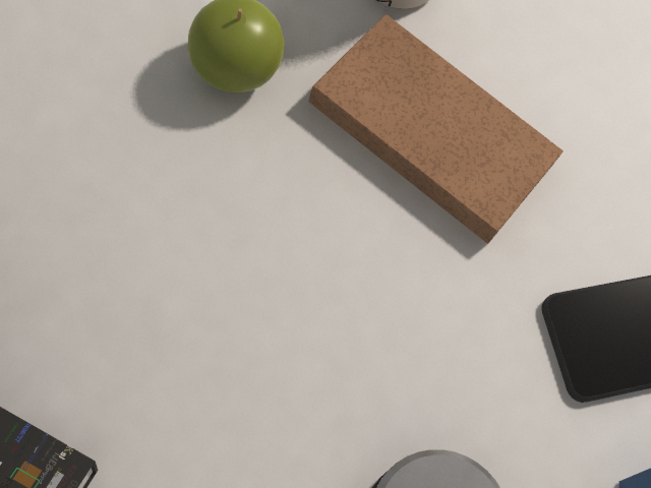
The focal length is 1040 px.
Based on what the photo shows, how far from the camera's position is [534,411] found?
66.8 centimetres

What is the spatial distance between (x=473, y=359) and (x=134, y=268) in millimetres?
226

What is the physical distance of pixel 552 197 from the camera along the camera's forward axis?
0.730 metres

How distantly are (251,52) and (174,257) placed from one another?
5.60 inches

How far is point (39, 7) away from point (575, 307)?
42.1cm

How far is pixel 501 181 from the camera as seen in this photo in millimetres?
704

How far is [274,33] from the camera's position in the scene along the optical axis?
68.7 cm

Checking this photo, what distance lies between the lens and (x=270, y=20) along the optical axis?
27.07 inches

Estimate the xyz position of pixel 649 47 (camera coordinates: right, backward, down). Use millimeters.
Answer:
(248, -793, -151)

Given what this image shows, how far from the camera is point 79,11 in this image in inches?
28.78

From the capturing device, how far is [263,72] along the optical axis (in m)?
0.690

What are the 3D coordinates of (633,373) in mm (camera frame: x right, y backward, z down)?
(202, -679, 85)

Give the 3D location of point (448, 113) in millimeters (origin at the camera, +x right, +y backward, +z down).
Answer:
(85, -718, -90)

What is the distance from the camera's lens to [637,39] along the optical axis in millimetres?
794

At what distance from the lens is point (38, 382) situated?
0.630 m

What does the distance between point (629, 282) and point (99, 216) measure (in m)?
0.357
